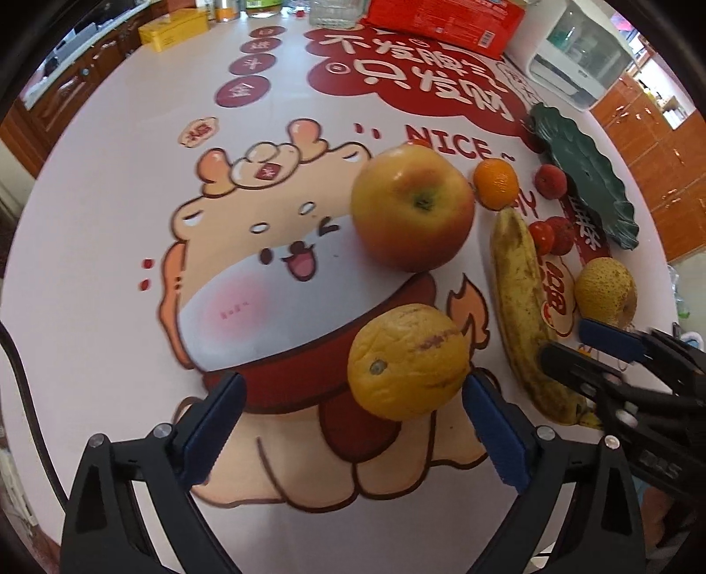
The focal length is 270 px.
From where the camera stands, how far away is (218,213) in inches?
5.96

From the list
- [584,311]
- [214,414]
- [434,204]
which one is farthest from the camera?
[584,311]

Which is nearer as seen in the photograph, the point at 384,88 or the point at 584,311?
the point at 584,311

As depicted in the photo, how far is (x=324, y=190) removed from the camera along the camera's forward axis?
166 millimetres

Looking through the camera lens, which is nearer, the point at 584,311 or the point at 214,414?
the point at 214,414

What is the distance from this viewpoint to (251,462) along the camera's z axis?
120 millimetres

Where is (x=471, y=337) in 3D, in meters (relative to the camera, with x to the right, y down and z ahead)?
(0.074, 0.024, 0.156)

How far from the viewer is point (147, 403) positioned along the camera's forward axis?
117 mm

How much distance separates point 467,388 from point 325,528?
114 mm

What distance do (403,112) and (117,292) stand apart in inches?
10.70

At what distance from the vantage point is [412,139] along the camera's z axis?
193 mm

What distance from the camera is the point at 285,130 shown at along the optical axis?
17.7 centimetres

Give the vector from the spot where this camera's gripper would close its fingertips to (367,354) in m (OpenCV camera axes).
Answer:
(0.007, -0.013, -0.025)

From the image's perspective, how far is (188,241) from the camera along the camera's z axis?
0.14 meters

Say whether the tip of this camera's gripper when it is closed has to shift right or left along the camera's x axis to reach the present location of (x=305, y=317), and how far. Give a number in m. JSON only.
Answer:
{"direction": "left", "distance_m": 0.024}

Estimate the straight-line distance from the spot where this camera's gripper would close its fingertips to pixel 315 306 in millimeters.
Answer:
40

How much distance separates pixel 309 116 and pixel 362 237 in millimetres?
134

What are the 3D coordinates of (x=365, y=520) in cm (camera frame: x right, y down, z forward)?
(0.8, 12.9, 11.9)

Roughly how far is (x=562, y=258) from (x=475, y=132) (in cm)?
14.9

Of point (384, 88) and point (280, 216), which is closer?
point (280, 216)

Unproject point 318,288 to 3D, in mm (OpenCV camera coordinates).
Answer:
(-18, -6, 149)

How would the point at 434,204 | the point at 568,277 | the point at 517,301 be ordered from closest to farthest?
the point at 434,204 → the point at 517,301 → the point at 568,277

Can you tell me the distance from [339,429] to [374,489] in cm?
4.3

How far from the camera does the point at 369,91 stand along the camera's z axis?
0.675ft

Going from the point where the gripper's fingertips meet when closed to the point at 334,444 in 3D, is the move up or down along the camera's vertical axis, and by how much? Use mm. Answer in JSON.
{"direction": "down", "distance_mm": 42}

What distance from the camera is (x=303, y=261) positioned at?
0.15 meters

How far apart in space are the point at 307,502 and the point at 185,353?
0.11 meters
